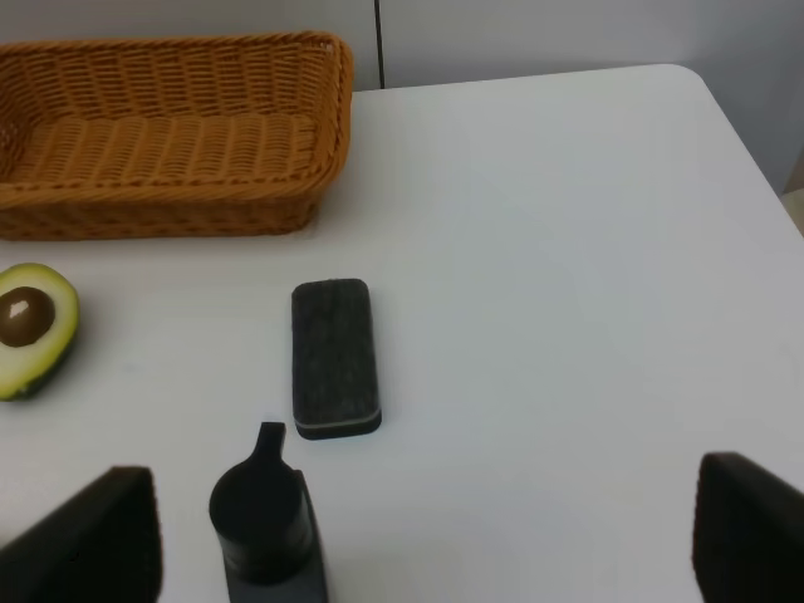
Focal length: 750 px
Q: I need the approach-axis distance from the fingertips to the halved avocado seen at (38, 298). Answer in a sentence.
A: Measured along the approach axis, the fingertips are short of the halved avocado seen at (38, 298) by 31.6 cm.
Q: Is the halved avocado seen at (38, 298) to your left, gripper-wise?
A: Yes
